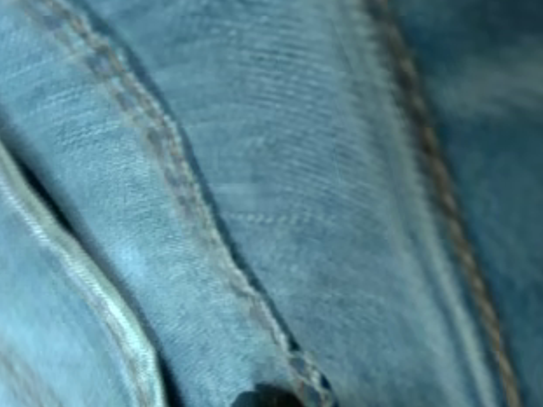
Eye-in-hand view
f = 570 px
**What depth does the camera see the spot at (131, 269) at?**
around 10.7 centimeters

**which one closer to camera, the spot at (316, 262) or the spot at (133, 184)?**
the spot at (316, 262)

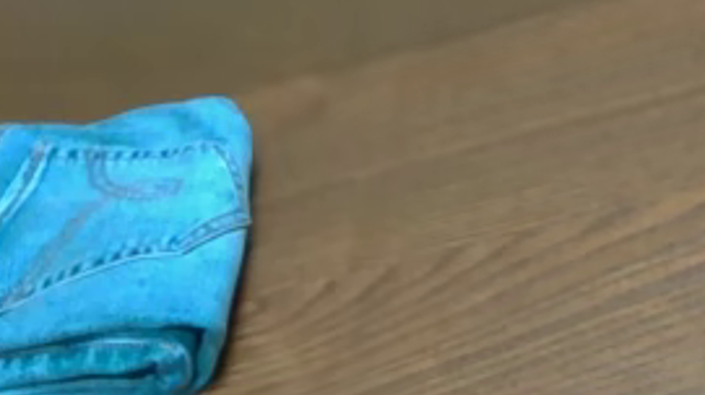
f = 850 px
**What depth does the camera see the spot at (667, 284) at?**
around 34.2 centimeters

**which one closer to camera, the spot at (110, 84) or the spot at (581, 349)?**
the spot at (581, 349)

